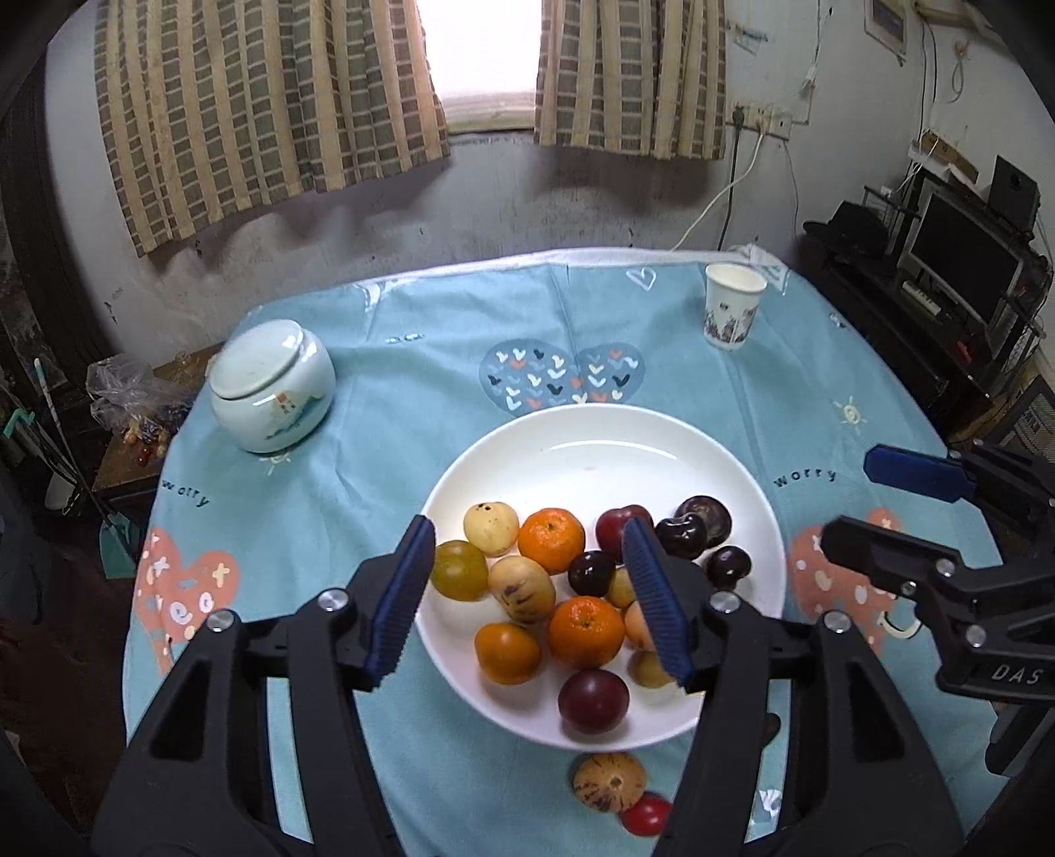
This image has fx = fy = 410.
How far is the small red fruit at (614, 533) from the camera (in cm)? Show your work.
Physical size ≈ 3.9 cm
Edges: (600, 549), (641, 506)
Size in the image = √((641 − 600)² + (549 − 506)²) = 59 px
Distance from the camera = focal length × physical size / size in the image = 410 × 3.9 / 59 = 27.1 cm
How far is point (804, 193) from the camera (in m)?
0.895
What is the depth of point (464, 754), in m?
0.184
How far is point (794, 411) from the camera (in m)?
0.351
